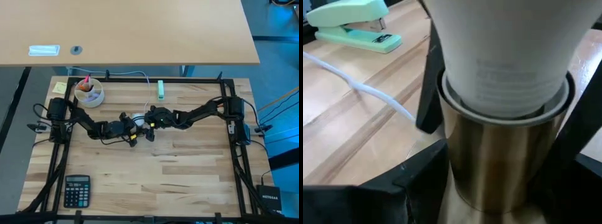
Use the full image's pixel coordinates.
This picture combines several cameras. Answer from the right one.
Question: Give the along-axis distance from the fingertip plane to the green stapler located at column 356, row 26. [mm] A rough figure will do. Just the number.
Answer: 164

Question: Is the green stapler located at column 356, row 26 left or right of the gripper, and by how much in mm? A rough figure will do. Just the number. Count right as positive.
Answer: -151

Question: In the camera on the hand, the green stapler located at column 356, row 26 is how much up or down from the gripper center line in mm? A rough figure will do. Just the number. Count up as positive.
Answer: 73

